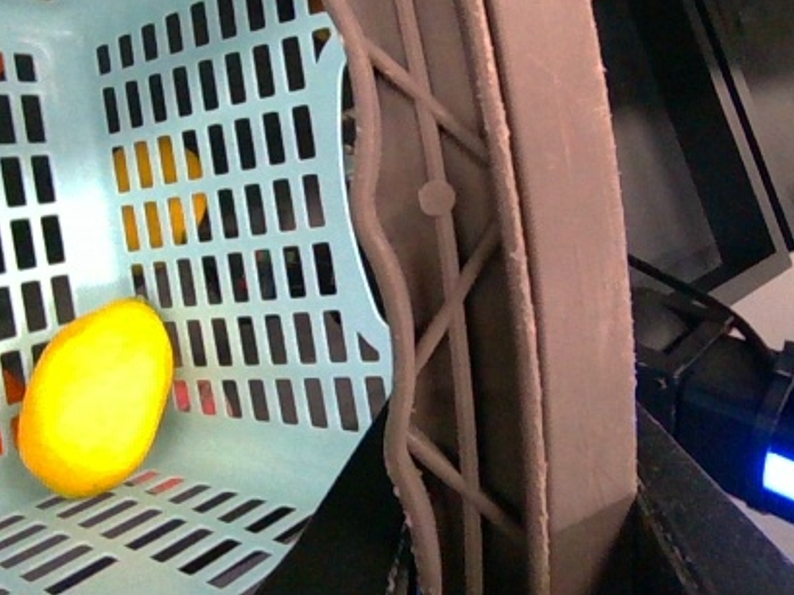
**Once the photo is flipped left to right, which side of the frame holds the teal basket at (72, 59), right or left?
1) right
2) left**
1

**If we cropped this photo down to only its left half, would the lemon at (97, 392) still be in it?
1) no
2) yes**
2

